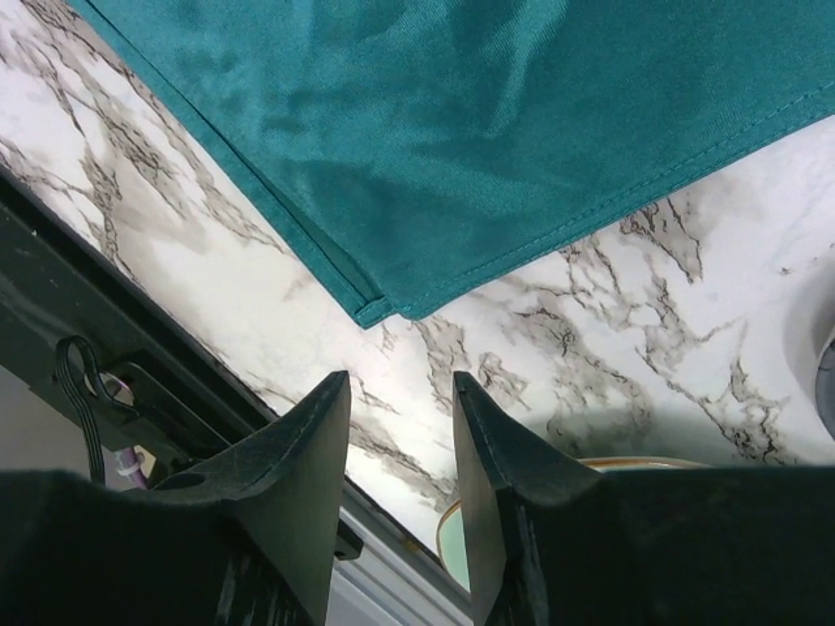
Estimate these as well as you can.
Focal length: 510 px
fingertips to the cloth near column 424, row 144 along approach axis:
5.9 centimetres
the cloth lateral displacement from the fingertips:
Right 0.8 centimetres
